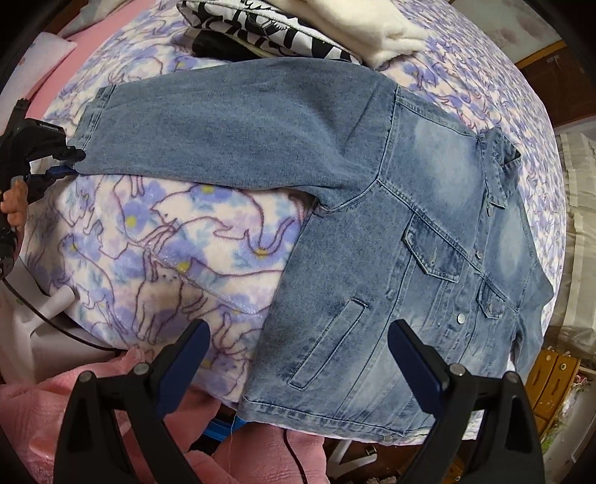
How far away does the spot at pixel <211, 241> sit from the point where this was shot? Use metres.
I'd say 0.224 m.

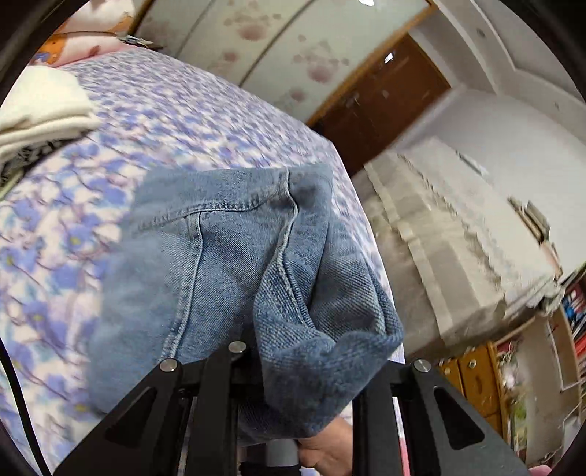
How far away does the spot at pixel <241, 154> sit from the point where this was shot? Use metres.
I'd say 0.577 m.

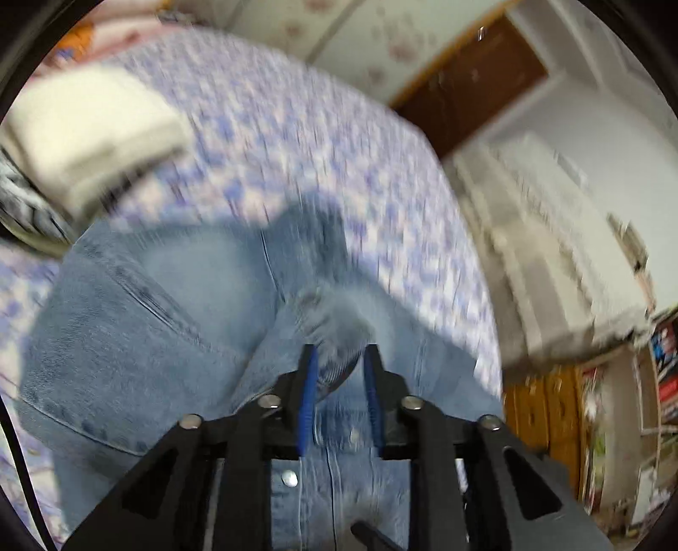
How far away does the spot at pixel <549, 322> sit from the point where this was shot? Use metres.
I'd say 0.856 m.

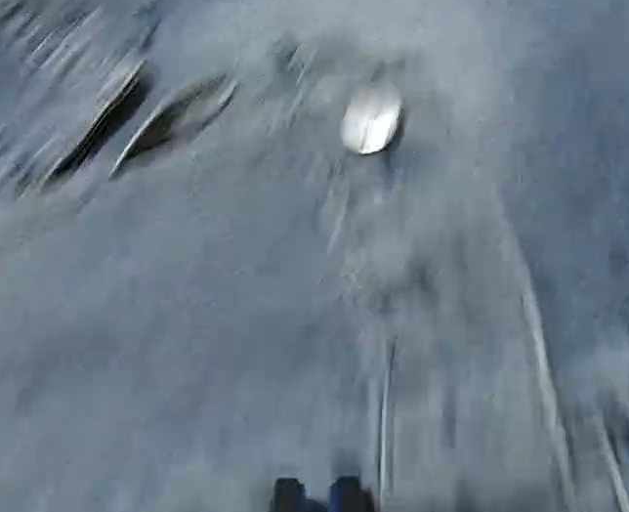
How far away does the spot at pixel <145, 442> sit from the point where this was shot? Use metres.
I'd say 0.140 m.

